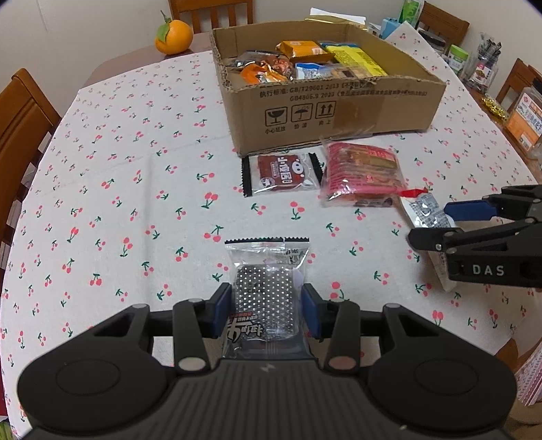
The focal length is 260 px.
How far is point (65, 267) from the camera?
18.0 centimetres

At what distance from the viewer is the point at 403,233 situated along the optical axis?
0.662 feet

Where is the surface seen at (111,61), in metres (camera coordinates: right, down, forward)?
(-0.401, -0.406, 0.459)

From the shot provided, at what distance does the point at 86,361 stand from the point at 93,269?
0.169m

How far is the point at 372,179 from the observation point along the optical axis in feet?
0.673

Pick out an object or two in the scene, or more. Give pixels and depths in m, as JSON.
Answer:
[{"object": "dotted packet", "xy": [266, 289], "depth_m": 0.144}]

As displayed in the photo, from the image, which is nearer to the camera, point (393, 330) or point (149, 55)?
point (393, 330)

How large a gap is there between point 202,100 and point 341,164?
8.24 inches

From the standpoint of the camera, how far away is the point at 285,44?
1.110ft

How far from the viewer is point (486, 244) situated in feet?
0.341

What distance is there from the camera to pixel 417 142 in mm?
269

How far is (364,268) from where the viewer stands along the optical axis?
0.186 meters

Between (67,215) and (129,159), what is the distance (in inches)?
3.73

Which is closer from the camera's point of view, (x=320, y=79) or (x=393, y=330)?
(x=393, y=330)

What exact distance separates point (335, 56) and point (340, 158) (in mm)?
228

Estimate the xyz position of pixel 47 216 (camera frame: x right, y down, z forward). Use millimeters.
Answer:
(-257, -7, 210)

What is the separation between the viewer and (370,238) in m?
0.199

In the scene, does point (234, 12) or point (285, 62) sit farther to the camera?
point (234, 12)
